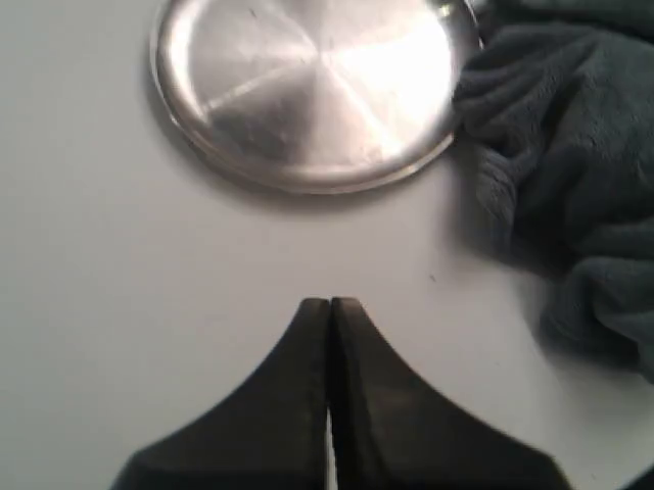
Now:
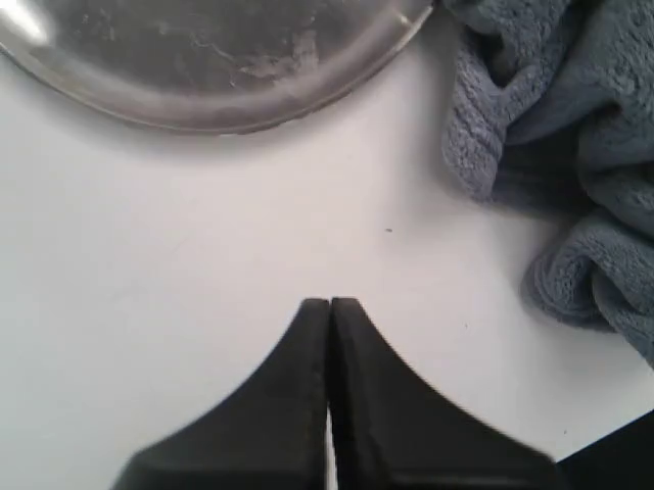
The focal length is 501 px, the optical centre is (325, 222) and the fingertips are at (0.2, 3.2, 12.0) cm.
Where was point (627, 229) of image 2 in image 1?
[611, 254]
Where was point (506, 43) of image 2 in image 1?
[510, 136]
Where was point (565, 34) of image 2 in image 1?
[546, 131]
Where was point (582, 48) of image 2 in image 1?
[558, 134]
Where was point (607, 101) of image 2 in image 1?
[578, 161]
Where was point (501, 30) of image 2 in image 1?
[506, 129]
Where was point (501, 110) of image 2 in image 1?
[514, 168]
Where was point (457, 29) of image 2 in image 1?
[475, 141]
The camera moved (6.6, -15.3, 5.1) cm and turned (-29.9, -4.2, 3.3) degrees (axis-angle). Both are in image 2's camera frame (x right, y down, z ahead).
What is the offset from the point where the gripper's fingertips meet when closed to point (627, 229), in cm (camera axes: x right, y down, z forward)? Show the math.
Same point in image 1: (611, 254)
Lens distortion: small
With the camera's turn undone = (611, 254) rotated by (29.9, 4.2, -3.3) degrees = (696, -53)
Disparity in y = -53 - 229 = -282 px
Pixels from centre = -53 - 222 = -275 px
Depth = (focal length * move down - pixels from centre * move ahead) / disparity = (501 * (-15.3) - (-275) * 5.1) / (-282) = (-7665.3 - (-1402.5)) / (-282) = -6262.8 / (-282) = 22.2 cm
Right of the camera ≈ 13.2 cm
Down from the camera ≈ 0.3 cm
From the fingertips = (right, down, depth) - fingertips = (13.2, 0.3, 22.2) - (0.2, 3.2, 12.0) = (13.0, -2.9, 10.2) cm
If I closed now, would that point be between the fingertips? no
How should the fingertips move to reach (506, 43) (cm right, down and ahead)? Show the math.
Same point in image 1: (510, 136)
Lens distortion: small
With the camera's turn undone = (510, 136) rotated by (29.9, 4.2, -3.3) degrees = (600, -221)
Disparity in y = -221 - 43 = -264 px
Pixels from centre = -221 - 222 = -443 px
Depth = (focal length * move down - pixels from centre * move ahead) / disparity = (501 * (-15.3) - (-443) * 5.1) / (-264) = (-7665.3 - (-2259.3)) / (-264) = -5406 / (-264) = 20.5 cm
Right of the camera ≈ 7.3 cm
Down from the camera ≈ -7.2 cm
From the fingertips = (right, down, depth) - fingertips = (7.3, -7.2, 20.5) - (0.2, 3.2, 12.0) = (7.1, -10.4, 8.5) cm
If I closed now, would that point be between the fingertips? no
